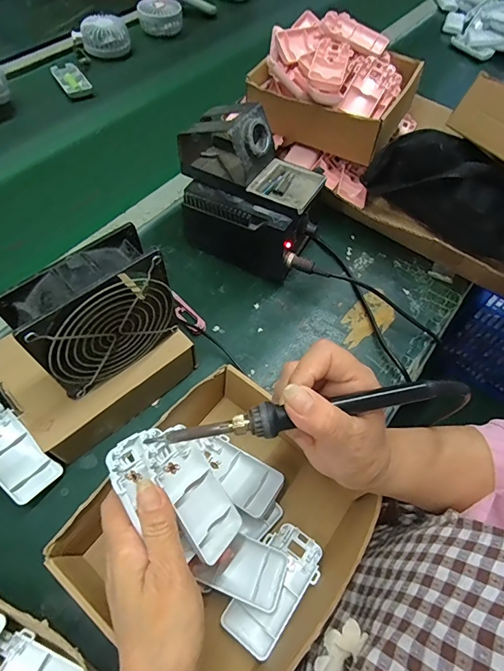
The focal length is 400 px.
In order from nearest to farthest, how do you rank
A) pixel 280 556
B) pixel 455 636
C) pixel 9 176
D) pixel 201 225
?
pixel 455 636 < pixel 280 556 < pixel 201 225 < pixel 9 176

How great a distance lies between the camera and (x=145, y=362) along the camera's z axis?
0.396 m

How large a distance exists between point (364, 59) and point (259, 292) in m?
0.357

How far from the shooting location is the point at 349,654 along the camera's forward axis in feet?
0.823

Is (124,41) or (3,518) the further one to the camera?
(124,41)

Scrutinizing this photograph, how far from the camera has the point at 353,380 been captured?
0.266 metres

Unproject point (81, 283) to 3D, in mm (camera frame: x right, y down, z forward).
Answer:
(-123, -38, 292)

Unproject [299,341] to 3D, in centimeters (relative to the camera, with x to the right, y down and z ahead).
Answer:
(5.6, 0.7, 47.9)

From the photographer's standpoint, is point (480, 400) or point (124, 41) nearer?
point (124, 41)

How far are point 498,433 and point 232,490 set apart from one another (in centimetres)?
24.3

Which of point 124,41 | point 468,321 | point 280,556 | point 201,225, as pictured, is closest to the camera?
point 280,556

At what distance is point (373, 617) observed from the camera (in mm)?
278

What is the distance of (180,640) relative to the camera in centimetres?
22.0

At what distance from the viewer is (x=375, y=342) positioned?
1.583 feet

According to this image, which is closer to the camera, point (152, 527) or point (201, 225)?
point (152, 527)

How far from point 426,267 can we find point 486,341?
73.8cm

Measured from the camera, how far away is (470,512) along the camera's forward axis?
28.2 cm

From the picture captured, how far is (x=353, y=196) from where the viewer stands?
1.971 feet

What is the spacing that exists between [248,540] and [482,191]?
496 mm

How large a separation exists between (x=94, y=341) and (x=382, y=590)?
0.958 feet

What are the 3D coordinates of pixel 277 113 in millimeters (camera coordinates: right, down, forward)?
(38, -327, 595)

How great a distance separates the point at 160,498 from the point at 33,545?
0.175 metres

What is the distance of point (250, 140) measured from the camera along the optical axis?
427mm
